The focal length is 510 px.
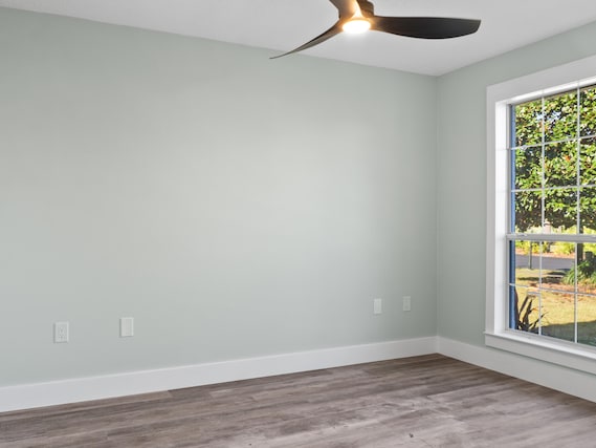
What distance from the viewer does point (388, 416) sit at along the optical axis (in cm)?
313

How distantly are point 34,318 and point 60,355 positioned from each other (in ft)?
0.95

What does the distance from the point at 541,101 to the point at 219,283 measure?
2.80m

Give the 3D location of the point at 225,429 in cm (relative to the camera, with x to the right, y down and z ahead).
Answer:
(-41, 117, 287)

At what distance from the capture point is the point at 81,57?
330 cm

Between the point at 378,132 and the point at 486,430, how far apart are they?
2.53m

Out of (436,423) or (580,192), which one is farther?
(580,192)

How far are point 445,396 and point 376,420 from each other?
27.8 inches

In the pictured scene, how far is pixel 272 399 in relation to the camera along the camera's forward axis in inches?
134

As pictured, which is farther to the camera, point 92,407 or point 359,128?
point 359,128

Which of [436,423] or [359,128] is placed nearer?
[436,423]

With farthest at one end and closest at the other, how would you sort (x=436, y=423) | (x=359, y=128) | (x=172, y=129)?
(x=359, y=128) → (x=172, y=129) → (x=436, y=423)

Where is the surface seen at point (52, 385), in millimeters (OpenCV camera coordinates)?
(-1570, 1033, 3204)

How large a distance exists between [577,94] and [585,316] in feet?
5.07

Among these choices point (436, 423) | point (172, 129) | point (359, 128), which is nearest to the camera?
point (436, 423)

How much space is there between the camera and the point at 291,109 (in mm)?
4035

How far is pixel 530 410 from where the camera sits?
3246 mm

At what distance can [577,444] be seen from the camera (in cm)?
276

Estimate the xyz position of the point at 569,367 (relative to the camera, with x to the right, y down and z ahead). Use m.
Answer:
(1.87, 0.99, 3.55)

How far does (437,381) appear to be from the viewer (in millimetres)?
3831

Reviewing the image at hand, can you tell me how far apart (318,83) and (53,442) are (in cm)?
312

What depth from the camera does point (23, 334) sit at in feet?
10.3

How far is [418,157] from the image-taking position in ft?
15.3
